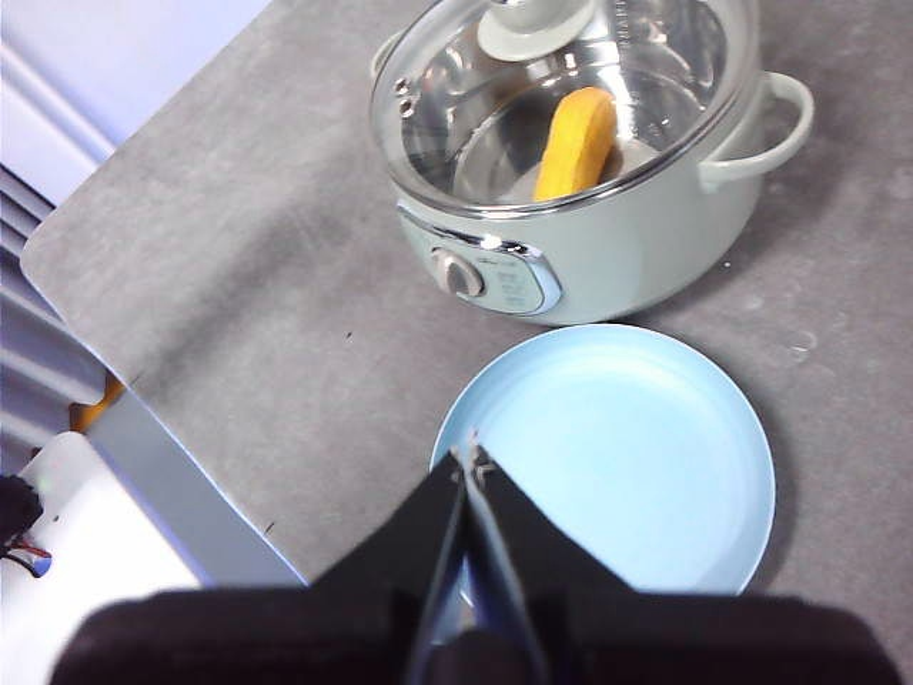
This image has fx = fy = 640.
Which lateral side of the plate located at column 622, row 431, as seen in the photo, are the fingertips on?
left
would moving the gripper left put more distance between it and the smooth yellow-orange oblong corn? Write 1 for yes and 0 for no.
1
Does the smooth yellow-orange oblong corn need to move down or up in the image so that it reaches the knob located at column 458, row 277?
down
Up or down in the image: which way must the plate located at column 622, row 431 move to reach the knob?
up
To put the plate located at column 622, row 431 where the knob is, should it go right or left in the photo?
left
